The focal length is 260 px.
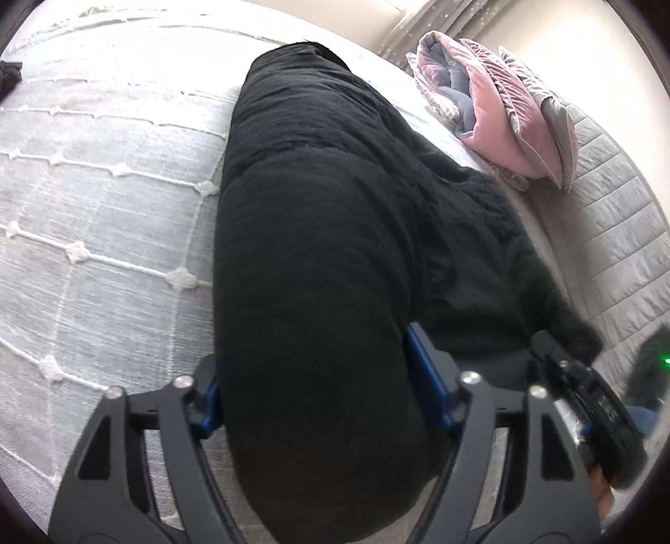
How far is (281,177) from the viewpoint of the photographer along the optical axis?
0.102 m

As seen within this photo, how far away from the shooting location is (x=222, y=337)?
78 millimetres

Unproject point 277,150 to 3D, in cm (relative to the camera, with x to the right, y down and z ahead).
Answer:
(-2.3, -5.4, 11.2)

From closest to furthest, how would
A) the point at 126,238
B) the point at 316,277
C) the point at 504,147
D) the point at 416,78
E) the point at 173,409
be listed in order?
the point at 173,409
the point at 316,277
the point at 126,238
the point at 504,147
the point at 416,78

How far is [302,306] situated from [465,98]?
965 mm

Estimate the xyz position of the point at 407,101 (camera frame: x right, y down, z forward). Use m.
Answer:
(0.243, -0.485, 0.619)

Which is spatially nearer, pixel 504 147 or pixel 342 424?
pixel 342 424

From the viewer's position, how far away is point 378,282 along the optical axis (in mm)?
94

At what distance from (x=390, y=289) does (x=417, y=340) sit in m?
0.024

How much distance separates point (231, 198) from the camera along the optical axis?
10.7 centimetres

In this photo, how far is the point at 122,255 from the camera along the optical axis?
0.109m

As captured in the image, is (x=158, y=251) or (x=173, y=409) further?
(x=158, y=251)

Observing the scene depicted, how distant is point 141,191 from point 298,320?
14.0cm

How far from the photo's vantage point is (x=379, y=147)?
0.142m

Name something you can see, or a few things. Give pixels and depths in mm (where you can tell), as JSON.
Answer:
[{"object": "pale bedspread", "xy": [92, 218]}, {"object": "black garment", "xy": [318, 234], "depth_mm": 91}]

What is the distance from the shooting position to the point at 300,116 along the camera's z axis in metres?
0.128

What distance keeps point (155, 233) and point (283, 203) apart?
8.9 centimetres

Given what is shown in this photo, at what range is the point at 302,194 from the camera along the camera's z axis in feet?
0.321
